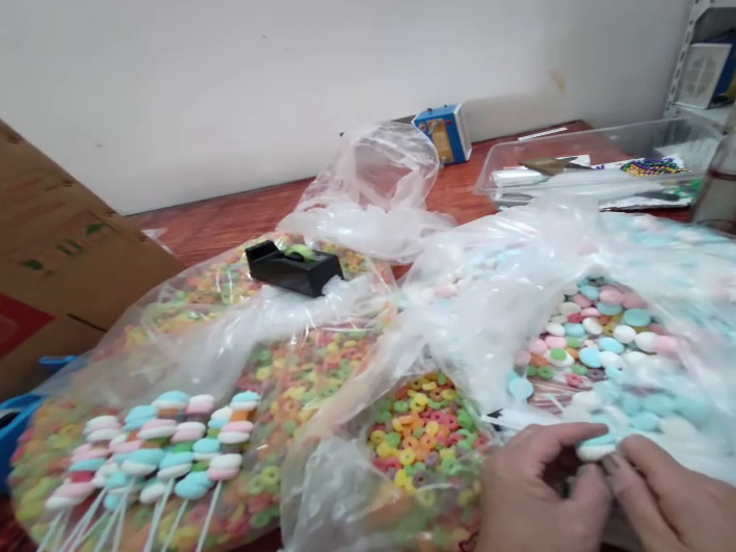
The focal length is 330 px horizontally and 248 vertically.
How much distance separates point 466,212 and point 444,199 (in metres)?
0.095

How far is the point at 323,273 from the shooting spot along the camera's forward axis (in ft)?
1.470

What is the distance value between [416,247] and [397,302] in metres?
0.110

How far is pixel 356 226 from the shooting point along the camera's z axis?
478 millimetres

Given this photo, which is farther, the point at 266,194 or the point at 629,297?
the point at 266,194

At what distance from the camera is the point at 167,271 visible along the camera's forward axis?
32.17 inches

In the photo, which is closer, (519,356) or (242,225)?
(519,356)

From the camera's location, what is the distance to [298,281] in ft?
1.711

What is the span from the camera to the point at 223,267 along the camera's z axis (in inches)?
23.00

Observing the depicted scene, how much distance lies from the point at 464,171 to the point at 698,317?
69.8 centimetres

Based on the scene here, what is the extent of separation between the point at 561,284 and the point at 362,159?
468 mm

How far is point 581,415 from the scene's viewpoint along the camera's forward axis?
329 mm

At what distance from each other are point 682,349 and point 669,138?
1.936ft

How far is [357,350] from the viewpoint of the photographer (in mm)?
422

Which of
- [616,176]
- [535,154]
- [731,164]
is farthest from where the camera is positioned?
[535,154]

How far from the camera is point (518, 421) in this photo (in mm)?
329

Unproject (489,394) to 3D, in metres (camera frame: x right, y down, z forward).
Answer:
(0.129, 0.162, 0.351)

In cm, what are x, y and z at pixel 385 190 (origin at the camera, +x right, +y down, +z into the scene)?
(3.7, -24.4, 67.1)

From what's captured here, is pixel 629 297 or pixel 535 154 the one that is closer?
pixel 629 297

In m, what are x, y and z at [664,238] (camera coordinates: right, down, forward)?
(0.392, -0.064, 0.381)

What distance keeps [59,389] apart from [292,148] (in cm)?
107.8

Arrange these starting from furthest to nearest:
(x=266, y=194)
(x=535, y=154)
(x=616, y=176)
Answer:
(x=266, y=194)
(x=535, y=154)
(x=616, y=176)

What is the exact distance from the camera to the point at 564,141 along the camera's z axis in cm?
65.4
